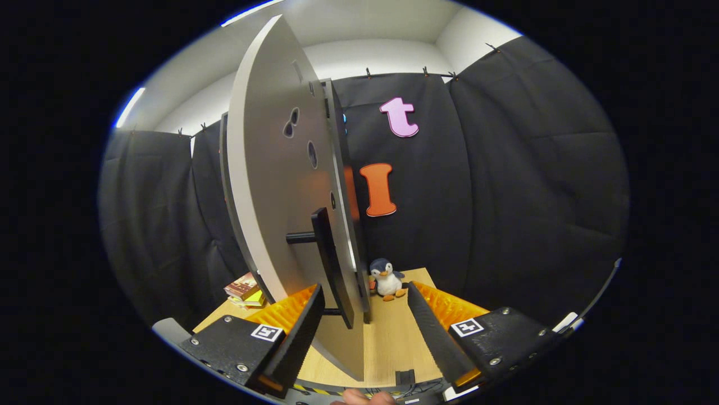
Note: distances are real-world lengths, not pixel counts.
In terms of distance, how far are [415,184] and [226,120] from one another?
0.887m

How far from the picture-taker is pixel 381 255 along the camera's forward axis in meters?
1.005

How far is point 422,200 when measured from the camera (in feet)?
3.010

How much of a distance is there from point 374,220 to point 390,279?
1.217ft

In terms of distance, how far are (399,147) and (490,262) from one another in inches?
35.39

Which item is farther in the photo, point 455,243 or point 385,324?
point 455,243

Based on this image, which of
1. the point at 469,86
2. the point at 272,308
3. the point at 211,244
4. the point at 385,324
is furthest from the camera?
the point at 211,244

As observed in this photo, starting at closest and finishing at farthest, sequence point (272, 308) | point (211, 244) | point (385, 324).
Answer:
point (272, 308) < point (385, 324) < point (211, 244)

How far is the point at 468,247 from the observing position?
93.5 centimetres

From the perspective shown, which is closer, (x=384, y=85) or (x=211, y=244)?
(x=384, y=85)

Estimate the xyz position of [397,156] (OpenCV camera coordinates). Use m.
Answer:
(0.168, -0.310, 0.880)

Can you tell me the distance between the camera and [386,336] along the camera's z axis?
472 millimetres

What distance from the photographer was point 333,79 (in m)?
0.829

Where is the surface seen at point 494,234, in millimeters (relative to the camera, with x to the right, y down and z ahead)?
(704, 152, 815)

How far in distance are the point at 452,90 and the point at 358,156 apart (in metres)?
0.753

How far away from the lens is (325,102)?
387 mm

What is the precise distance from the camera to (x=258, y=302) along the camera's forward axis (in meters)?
0.630

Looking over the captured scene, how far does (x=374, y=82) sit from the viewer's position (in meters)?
0.799

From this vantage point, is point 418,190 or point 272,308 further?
point 418,190

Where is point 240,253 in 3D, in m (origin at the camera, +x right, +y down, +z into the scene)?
(-0.824, 0.330, 0.985)

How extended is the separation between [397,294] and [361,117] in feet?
3.240

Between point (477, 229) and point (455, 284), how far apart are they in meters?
0.434

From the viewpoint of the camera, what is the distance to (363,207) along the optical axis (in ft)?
3.115
